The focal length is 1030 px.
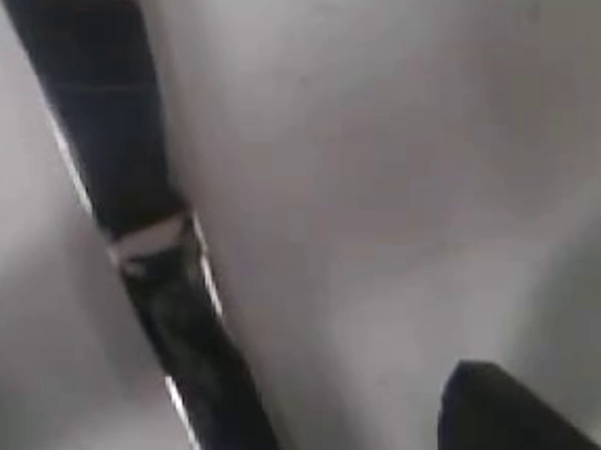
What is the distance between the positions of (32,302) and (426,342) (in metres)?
0.048

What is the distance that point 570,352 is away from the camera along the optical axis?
13.3 centimetres

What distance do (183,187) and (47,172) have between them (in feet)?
0.053

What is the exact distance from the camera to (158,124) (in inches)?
4.64

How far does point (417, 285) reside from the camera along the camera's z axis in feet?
0.419

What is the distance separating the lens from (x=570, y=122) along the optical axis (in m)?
0.127

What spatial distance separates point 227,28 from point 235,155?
15mm

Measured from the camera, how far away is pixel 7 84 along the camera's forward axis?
114 mm

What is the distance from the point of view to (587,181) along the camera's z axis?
129 mm

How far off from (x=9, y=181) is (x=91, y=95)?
0.045 feet

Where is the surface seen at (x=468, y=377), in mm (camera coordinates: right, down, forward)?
(18, 16, 116)

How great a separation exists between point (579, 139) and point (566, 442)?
41 millimetres

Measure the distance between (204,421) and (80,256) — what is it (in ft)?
0.082

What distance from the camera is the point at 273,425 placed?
12.8 centimetres

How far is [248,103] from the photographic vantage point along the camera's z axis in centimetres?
12.0

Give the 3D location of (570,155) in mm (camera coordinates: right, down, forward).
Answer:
(32, -8, 128)

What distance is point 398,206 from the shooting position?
4.94 inches

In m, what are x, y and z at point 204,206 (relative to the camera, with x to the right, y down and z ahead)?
(-0.011, -0.002, 0.121)
